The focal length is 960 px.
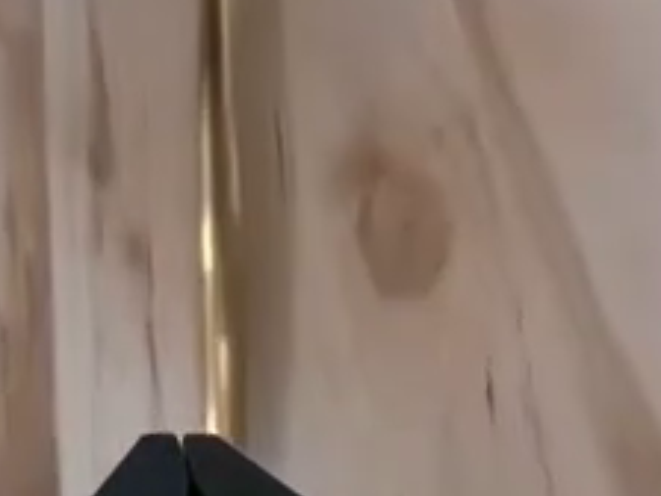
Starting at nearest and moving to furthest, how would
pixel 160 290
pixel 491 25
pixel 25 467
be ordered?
pixel 25 467, pixel 160 290, pixel 491 25

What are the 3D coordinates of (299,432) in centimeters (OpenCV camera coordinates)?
(-0.6, 3.1, 16.2)

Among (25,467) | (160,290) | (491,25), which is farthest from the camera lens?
(491,25)

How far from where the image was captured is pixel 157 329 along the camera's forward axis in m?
0.169

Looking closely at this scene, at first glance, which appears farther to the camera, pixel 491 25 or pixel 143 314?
pixel 491 25

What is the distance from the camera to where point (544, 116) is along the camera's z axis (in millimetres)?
205

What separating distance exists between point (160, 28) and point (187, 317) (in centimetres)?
7.0

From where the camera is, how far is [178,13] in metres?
0.209

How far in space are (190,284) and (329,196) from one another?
33 millimetres

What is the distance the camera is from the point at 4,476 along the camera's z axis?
0.150 m

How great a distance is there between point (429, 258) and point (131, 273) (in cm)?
5.4

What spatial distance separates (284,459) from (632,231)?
0.259 ft

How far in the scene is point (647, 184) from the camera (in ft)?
0.653

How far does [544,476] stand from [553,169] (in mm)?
62

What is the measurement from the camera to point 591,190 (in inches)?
7.74

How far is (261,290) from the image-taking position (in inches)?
6.91

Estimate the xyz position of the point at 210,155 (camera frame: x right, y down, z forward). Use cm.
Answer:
(-2.4, -1.8, 19.0)

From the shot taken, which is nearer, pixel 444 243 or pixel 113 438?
pixel 113 438

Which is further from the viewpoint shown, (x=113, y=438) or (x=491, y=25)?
(x=491, y=25)

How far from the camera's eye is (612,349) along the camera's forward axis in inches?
7.03

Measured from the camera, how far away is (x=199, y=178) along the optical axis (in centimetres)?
18.7

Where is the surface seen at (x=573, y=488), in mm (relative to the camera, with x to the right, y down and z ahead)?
(38, 39, 164)
